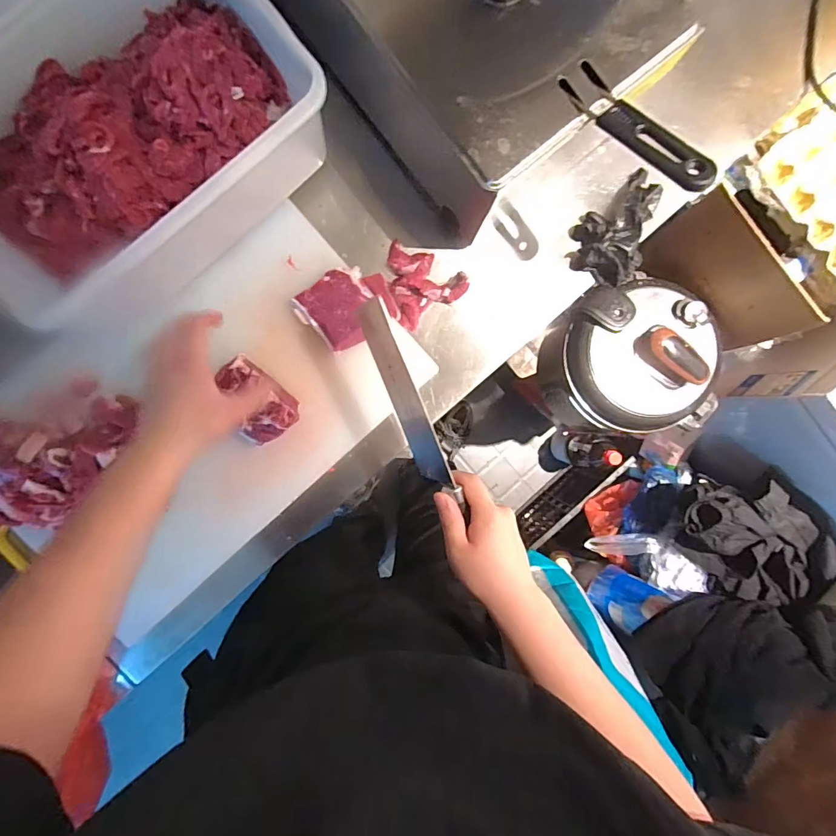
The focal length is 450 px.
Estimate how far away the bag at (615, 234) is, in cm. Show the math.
Edge pixels: (640, 168), (602, 285)
Real size ≈ 16.4 cm
Size in pixels = √((640 − 602)² + (285 − 168)²) = 123 px
Depth = focal length × real size / size in pixels = 450 × 16.4 / 123 = 60.0 cm
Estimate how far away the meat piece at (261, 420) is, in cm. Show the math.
Edge pixels: (220, 368), (285, 432)
Real size ≈ 10.5 cm
Size in pixels = √((285 − 220)² + (432 − 368)²) = 91 px
Depth = focal length × real size / size in pixels = 450 × 10.5 / 91 = 51.9 cm
